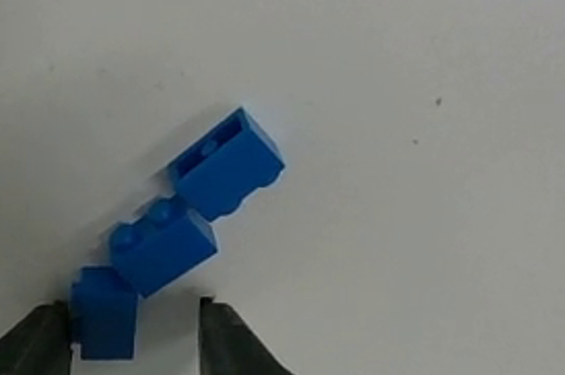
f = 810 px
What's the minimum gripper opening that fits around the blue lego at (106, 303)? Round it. Around 0.01 meters across.
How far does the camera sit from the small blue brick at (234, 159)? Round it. Estimated at 0.13 meters.
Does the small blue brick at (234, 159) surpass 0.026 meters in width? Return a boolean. False
